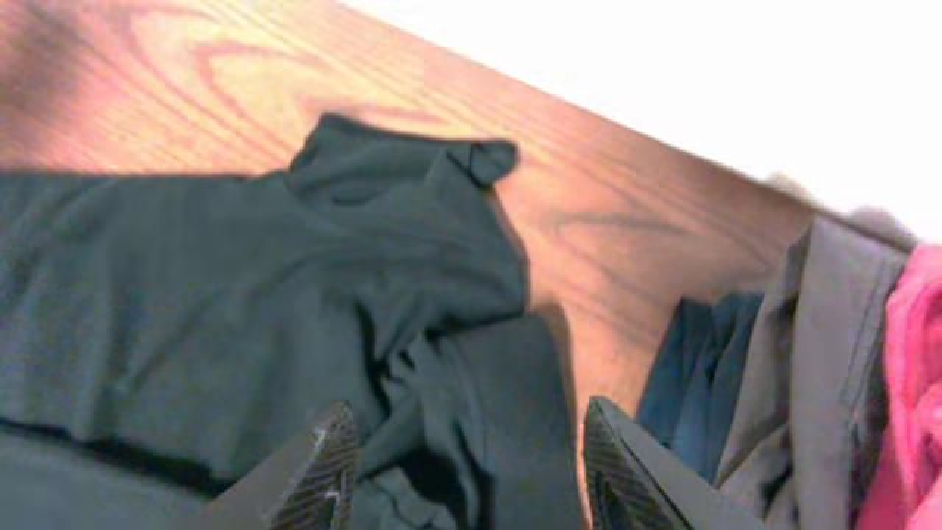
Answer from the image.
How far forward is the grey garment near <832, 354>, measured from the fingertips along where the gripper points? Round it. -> 12 cm
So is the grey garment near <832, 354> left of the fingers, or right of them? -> right
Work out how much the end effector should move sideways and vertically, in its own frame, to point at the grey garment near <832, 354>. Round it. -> right: 18 cm, down: 7 cm
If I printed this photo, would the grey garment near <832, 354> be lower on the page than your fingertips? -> no
